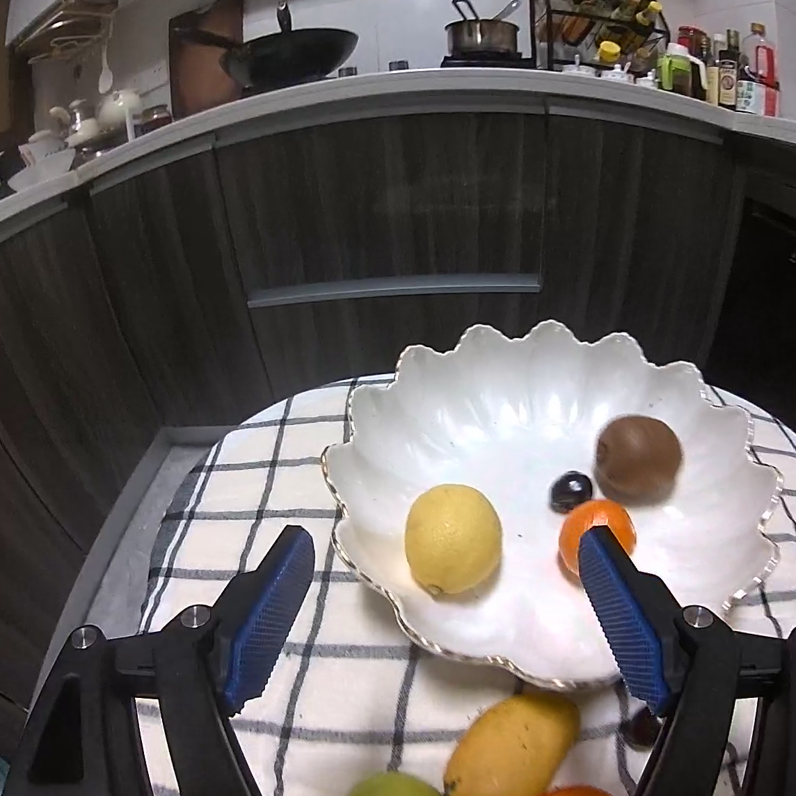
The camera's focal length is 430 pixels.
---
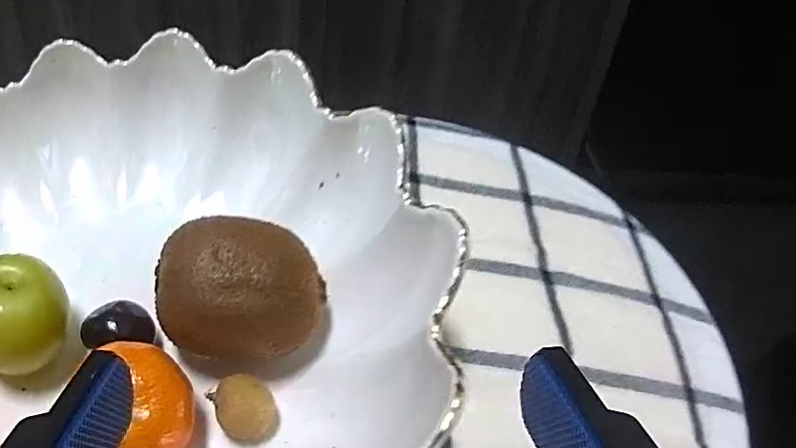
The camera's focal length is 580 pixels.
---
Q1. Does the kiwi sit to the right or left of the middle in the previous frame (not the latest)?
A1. right

